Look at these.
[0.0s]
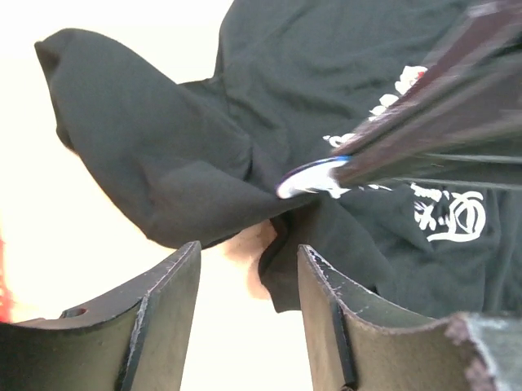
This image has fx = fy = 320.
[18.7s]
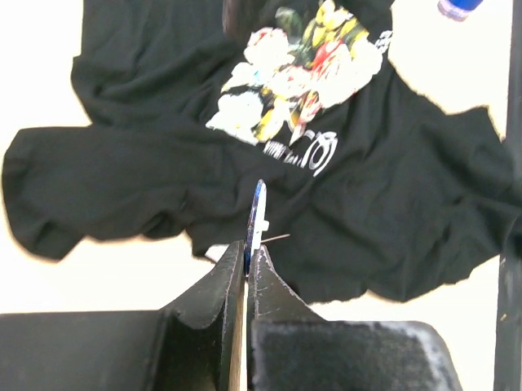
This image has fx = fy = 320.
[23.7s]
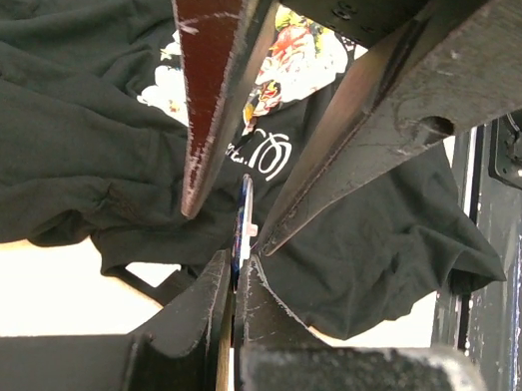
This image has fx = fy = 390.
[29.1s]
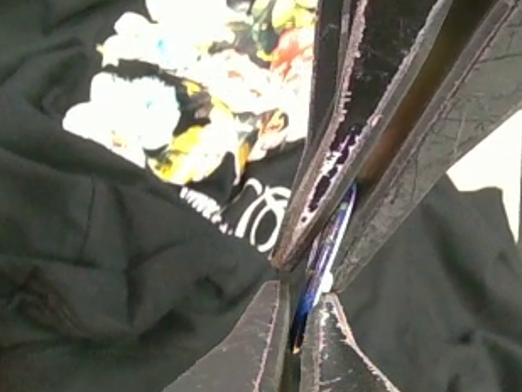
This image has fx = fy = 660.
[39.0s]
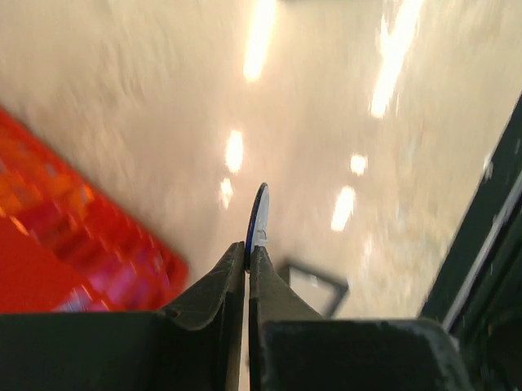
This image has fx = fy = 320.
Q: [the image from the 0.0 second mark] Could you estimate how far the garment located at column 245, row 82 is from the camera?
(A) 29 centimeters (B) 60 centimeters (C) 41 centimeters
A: (A) 29 centimeters
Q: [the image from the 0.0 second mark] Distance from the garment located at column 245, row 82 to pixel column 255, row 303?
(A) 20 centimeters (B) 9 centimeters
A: (A) 20 centimeters
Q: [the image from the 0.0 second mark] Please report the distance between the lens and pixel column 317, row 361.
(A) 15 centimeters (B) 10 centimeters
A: (B) 10 centimeters
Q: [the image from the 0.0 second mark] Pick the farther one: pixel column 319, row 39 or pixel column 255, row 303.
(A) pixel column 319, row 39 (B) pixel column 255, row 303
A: (A) pixel column 319, row 39
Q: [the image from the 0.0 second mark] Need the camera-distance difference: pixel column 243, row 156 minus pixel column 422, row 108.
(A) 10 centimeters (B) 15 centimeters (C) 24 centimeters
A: (B) 15 centimeters
